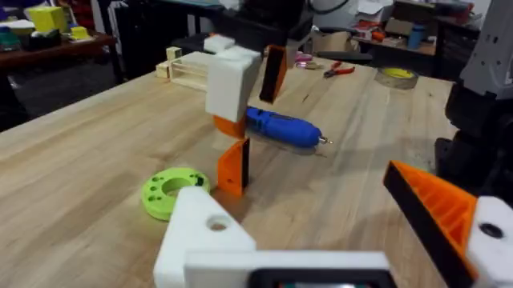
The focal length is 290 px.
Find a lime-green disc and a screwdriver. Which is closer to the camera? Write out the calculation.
Lime-green disc: pixel (163, 186), depth ≈ 39.0 cm
Screwdriver: pixel (291, 130), depth ≈ 49.6 cm
Compare the depths: 39.0 < 49.6
Closer: lime-green disc
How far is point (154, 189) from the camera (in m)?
0.388
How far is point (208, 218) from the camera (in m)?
0.135
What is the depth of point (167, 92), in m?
0.690
